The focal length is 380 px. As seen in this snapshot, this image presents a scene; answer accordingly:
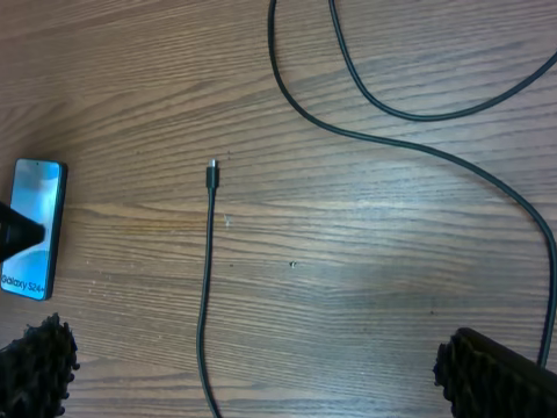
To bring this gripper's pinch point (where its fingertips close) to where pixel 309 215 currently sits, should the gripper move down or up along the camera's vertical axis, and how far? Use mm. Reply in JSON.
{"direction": "up", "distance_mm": 29}

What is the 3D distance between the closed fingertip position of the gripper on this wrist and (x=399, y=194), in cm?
24.0

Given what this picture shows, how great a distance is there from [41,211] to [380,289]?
1.208ft

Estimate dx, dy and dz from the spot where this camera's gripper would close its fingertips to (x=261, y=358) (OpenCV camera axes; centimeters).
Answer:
(-1.2, 9.9, 24.2)

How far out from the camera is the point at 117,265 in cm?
39.0

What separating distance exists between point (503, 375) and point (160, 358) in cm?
35.3

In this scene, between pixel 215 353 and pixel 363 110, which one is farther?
pixel 215 353

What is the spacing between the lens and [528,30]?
285 millimetres

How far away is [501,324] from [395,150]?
0.153 m

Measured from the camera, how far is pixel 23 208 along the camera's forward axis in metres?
0.421

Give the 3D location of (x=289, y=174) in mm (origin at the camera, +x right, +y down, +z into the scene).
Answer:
(9, -30, 337)

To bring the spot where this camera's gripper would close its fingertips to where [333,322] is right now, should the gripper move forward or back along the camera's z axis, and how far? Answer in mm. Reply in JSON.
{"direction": "forward", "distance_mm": 224}

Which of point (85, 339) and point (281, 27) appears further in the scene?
point (85, 339)

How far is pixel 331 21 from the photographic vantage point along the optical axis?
0.331 metres

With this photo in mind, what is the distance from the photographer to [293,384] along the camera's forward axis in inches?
12.88

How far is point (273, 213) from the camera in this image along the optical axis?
0.340 metres

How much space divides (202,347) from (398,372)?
176 mm

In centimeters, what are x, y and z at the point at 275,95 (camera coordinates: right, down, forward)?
(-0.3, -10.3, 34.4)

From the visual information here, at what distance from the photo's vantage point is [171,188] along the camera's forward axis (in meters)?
0.374

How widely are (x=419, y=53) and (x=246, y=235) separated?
21.2cm

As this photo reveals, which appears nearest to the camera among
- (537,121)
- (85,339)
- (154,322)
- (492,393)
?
(492,393)

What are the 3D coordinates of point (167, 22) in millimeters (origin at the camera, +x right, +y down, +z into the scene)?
(-115, -193, 384)

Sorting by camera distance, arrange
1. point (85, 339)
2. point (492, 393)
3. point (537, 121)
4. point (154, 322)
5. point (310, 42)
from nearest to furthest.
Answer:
1. point (492, 393)
2. point (537, 121)
3. point (310, 42)
4. point (154, 322)
5. point (85, 339)

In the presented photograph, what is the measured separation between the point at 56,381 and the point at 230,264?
26.6 cm

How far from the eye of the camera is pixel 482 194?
11.39 inches

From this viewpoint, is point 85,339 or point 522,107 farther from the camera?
point 85,339

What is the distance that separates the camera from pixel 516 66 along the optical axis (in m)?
0.286
